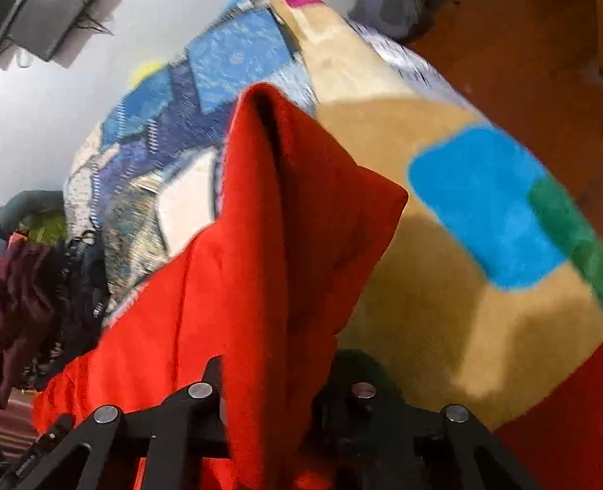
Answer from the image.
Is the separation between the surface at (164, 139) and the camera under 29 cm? no
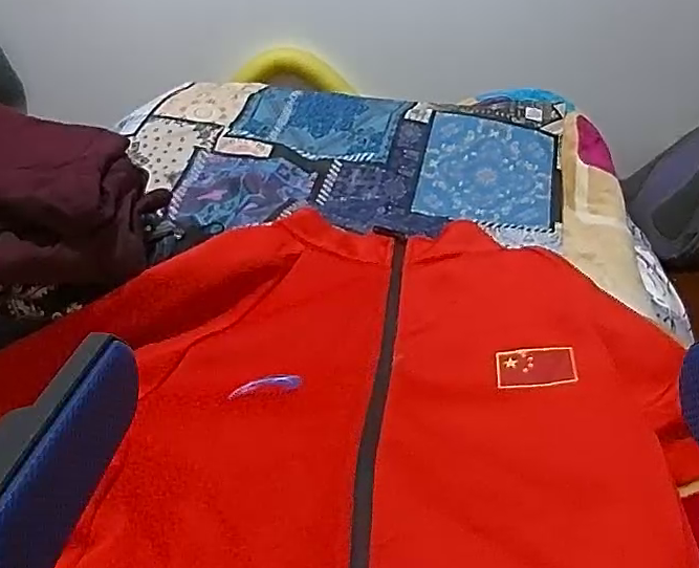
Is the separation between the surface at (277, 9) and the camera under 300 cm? yes
